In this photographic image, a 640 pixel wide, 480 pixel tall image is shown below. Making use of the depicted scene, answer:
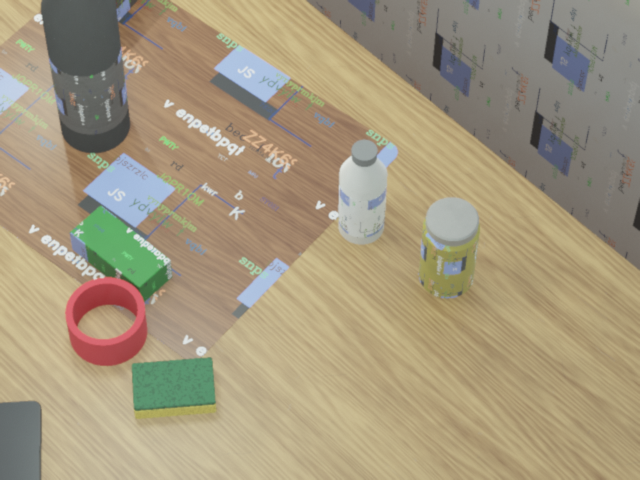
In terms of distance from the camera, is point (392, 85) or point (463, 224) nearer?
point (463, 224)

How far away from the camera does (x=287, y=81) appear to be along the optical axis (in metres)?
2.523

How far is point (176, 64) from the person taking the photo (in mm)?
2537

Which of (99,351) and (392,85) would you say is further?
(392,85)

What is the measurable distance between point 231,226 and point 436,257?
277 millimetres

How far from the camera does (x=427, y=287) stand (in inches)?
91.93

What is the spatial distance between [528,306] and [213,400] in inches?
15.68

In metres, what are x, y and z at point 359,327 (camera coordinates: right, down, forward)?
(0.047, 0.104, 2.320)

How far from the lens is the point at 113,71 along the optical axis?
2349 millimetres

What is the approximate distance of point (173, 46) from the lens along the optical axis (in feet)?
8.377

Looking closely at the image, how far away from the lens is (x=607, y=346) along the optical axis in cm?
230.8

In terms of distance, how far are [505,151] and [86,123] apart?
2.349 feet

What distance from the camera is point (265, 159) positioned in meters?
2.454

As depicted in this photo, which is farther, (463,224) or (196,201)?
(196,201)

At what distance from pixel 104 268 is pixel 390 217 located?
1.168ft

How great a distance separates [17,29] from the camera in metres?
2.568

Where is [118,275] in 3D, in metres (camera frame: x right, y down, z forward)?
(-0.239, 0.042, 2.323)
